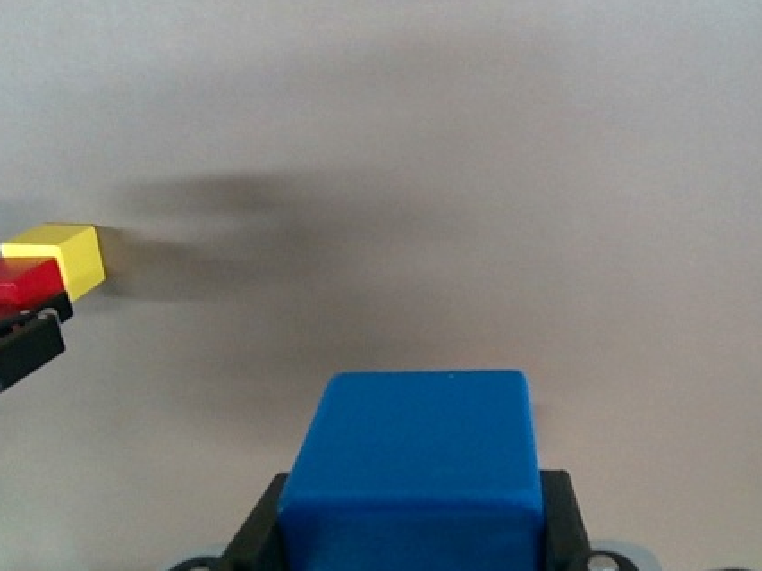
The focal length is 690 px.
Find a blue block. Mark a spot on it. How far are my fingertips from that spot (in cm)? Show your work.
Where the fingertips would meet: at (420, 502), depth ≈ 16.4 cm
Blue block: at (412, 514), depth ≈ 12.9 cm
Ahead = object depth − fingertip depth = 12.9 − 16.4 = -3.5 cm
Right of the fingertips ≈ 0.1 cm
Down from the fingertips ≈ -1.0 cm
Distance = √(ahead² + right² + down²) = √((-3.5)² + 0.1² + (-1.0)²) = 3.6 cm
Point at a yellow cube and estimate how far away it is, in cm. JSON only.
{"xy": [65, 242], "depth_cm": 53.4}
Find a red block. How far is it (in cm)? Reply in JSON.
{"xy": [6, 287], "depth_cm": 48.1}
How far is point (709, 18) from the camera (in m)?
0.464
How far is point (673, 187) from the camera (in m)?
0.508
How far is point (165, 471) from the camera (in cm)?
65.9
